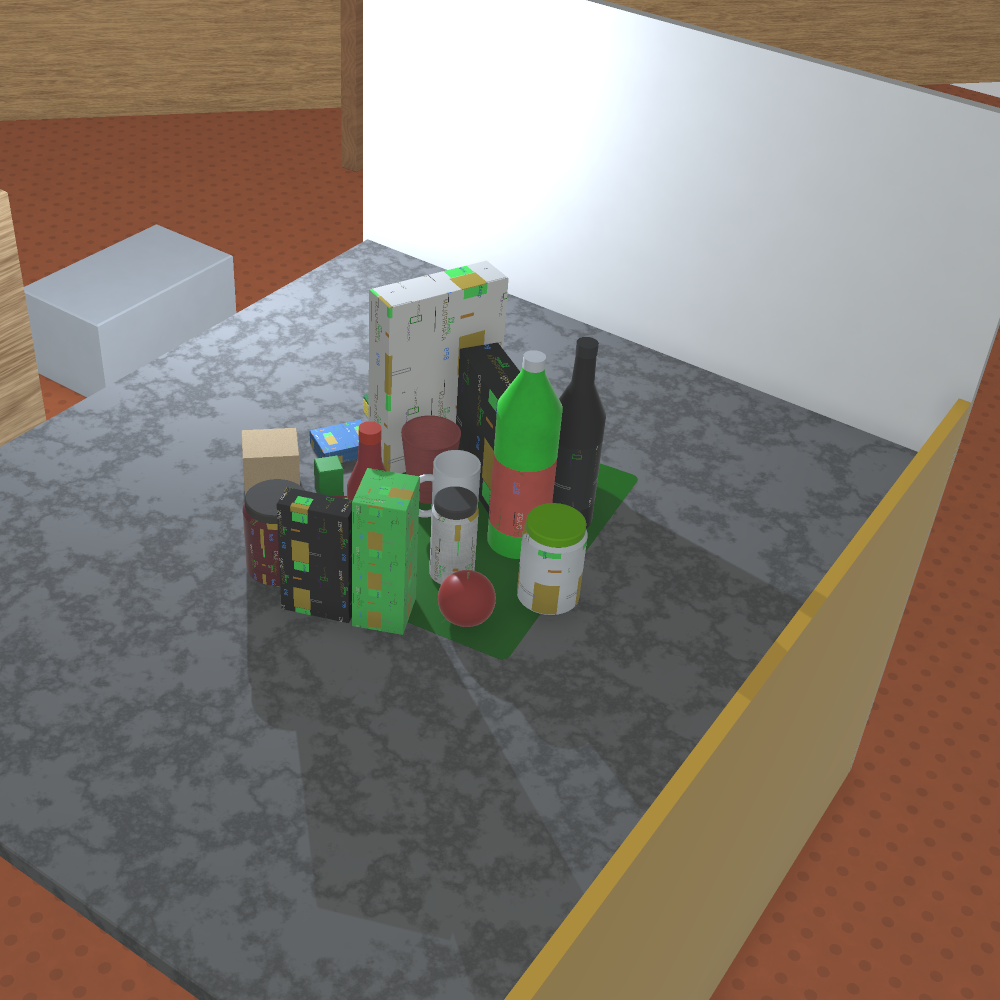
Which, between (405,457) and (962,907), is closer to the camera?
(405,457)

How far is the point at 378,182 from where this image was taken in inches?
101.70

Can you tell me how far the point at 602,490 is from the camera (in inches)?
81.59

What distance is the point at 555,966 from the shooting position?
1.281m

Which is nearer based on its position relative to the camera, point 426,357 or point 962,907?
point 426,357

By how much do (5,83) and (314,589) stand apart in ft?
12.029

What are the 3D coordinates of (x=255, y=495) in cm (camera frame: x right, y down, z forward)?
(-32.6, -0.6, 180.7)

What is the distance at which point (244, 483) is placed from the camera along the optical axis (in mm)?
1967

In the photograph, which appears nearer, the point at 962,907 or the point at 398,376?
the point at 398,376

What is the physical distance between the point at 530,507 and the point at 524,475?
57 mm

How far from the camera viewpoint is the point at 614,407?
7.401 ft

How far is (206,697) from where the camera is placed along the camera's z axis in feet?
5.525

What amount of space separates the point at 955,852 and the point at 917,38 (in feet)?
13.321

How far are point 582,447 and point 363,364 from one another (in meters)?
0.566

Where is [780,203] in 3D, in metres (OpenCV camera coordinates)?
(0.441, -0.466, 2.132)

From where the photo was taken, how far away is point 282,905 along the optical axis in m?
1.454

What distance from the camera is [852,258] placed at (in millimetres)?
2108
